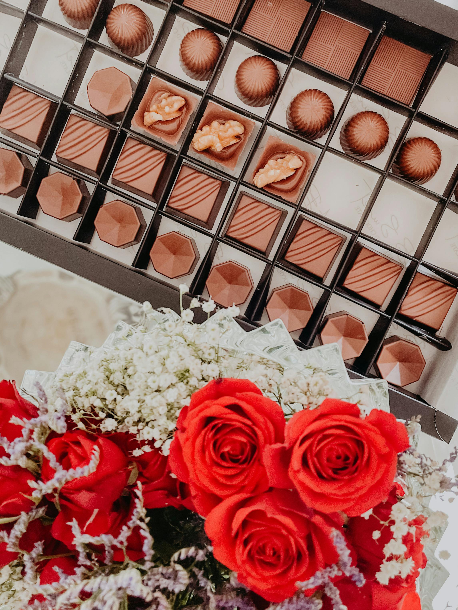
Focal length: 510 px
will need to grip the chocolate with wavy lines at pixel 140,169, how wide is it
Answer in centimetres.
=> 2.9 cm, roughly.
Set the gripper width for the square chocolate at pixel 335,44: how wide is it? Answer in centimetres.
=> Around 2.7 cm, I'd say.
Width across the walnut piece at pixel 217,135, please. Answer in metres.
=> 0.015 m
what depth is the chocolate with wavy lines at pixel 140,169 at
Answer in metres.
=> Maybe 0.264 m.
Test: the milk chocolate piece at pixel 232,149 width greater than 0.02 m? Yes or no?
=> Yes.
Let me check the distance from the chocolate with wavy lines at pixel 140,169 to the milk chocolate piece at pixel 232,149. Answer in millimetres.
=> roughly 49 mm
